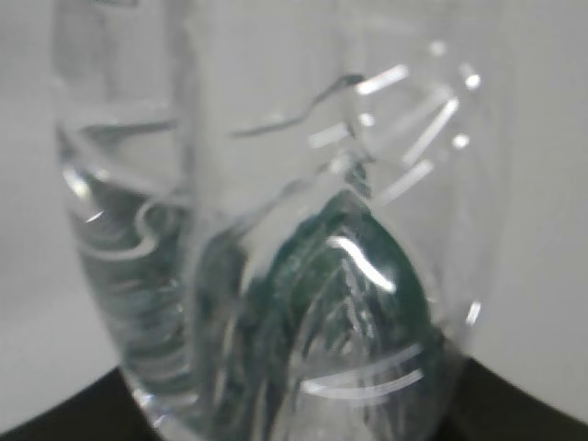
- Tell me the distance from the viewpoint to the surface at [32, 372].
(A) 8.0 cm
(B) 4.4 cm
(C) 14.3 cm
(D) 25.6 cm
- (D) 25.6 cm
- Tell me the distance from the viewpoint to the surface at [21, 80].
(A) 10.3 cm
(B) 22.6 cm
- (B) 22.6 cm
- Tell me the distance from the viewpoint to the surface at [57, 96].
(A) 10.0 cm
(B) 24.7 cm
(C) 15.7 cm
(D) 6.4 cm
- (B) 24.7 cm
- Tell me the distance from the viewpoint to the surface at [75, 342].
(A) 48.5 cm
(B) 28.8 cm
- (B) 28.8 cm
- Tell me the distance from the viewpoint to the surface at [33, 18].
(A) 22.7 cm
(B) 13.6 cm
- (A) 22.7 cm
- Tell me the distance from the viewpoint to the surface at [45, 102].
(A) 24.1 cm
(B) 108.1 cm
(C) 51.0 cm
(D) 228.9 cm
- (A) 24.1 cm
